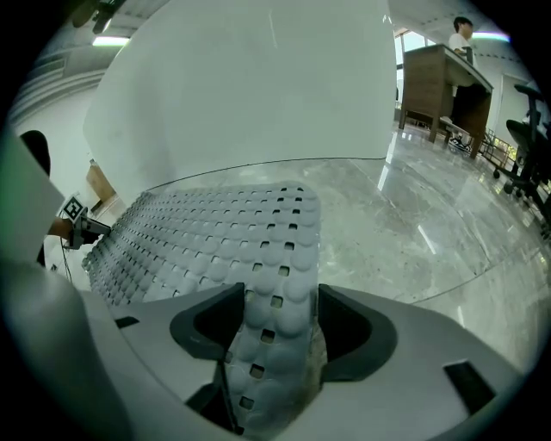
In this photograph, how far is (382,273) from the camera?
0.102 m

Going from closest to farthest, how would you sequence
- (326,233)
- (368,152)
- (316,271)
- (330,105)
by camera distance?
1. (316,271)
2. (326,233)
3. (330,105)
4. (368,152)

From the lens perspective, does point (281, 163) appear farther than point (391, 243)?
Yes

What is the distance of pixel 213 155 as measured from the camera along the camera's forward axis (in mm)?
338

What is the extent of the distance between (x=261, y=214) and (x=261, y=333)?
14.1cm

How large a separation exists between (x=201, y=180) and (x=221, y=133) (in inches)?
5.93

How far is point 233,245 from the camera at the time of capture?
0.153 metres

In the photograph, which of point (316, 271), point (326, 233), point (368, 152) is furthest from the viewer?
point (368, 152)

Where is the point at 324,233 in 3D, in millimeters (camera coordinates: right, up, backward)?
(56, -16, -150)

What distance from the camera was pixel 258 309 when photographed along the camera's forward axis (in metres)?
0.102

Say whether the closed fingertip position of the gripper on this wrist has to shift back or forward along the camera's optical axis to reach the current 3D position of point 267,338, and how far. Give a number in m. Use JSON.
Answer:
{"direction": "back", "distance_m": 0.022}

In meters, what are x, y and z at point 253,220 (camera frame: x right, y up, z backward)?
(-0.034, 0.000, -0.178)

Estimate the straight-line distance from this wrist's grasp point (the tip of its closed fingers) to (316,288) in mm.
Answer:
45

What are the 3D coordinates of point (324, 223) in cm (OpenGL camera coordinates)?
(5.9, -0.4, -16.0)

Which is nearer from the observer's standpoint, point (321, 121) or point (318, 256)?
point (318, 256)

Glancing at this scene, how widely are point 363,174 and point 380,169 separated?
0.062 m

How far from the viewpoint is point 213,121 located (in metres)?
0.272

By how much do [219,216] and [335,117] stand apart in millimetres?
328

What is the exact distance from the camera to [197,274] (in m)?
0.130

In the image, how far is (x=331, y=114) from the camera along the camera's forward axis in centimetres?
23.5

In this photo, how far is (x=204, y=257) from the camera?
5.71 inches

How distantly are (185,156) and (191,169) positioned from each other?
1.89 inches

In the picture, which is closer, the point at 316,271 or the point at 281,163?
the point at 316,271

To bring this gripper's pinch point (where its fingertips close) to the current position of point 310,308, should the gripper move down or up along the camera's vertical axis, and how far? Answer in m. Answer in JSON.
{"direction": "down", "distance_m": 0.024}

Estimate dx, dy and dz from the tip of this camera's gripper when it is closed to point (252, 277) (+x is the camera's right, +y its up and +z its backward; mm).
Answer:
(-18, -4, -15)

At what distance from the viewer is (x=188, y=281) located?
4.90 inches

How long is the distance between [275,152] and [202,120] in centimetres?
22.2
